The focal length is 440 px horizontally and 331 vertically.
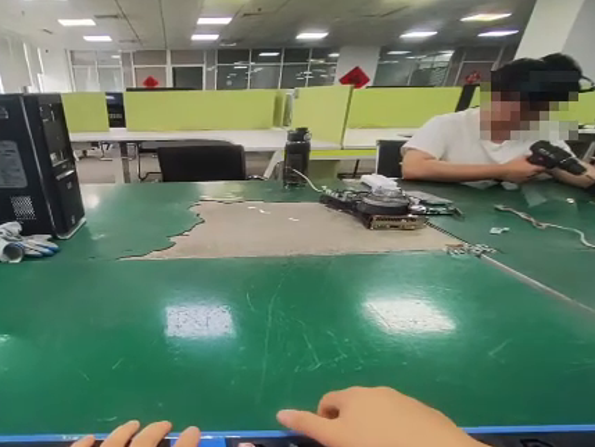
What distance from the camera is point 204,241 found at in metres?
0.916

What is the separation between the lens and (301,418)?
30.6cm

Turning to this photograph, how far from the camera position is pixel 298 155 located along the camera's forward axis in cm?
151.7

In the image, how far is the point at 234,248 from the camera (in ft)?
2.887

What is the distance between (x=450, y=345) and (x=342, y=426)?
0.329m

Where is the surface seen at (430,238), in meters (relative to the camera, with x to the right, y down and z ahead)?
(0.262, 0.050, 1.023)

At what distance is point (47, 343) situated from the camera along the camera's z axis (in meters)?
0.459

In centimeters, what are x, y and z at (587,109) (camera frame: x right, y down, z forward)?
(250.7, -129.1, 511.8)

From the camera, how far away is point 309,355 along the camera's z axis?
51.2 centimetres

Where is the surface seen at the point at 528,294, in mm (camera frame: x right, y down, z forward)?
(337, 151, 760)

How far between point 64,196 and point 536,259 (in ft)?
3.094

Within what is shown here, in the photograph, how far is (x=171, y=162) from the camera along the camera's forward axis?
6.632 feet

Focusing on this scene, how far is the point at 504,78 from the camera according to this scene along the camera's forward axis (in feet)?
5.688

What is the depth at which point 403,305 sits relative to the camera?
0.674 meters
